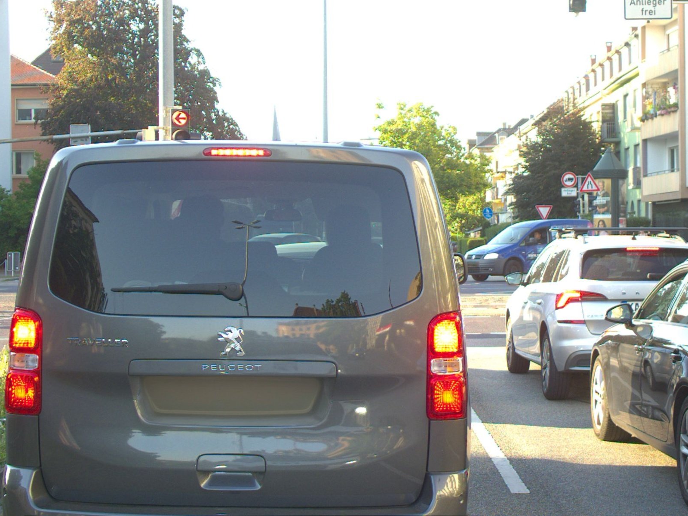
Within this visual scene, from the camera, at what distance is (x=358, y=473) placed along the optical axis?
18.0 ft

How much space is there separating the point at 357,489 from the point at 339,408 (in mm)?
308

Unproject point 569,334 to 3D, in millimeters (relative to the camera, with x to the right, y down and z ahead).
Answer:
(2026, 684, 13216)

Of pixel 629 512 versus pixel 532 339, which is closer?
pixel 629 512

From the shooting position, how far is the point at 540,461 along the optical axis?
33.0 ft

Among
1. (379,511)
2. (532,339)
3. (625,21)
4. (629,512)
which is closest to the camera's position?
(379,511)

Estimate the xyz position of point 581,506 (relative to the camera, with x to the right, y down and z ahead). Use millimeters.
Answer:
(1363, 1417, 8449)

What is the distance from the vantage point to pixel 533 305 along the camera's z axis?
1508 centimetres

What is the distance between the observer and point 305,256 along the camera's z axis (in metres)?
5.47

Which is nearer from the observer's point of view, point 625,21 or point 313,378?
point 313,378

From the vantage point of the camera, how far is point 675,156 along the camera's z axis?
240 feet

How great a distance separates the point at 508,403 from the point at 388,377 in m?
8.30

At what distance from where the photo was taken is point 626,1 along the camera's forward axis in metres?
22.2

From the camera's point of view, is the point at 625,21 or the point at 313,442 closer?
the point at 313,442

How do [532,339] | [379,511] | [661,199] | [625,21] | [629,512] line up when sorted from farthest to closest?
[661,199], [625,21], [532,339], [629,512], [379,511]

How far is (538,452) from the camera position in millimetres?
10514

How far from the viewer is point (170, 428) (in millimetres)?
5529

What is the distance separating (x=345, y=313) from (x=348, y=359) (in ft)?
0.57

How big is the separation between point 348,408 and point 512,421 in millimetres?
6942

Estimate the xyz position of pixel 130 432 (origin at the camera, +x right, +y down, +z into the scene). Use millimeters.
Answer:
(-799, 650, 5530)

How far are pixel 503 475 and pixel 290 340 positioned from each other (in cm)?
433

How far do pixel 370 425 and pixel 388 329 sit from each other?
36 cm

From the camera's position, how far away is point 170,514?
18.1 ft
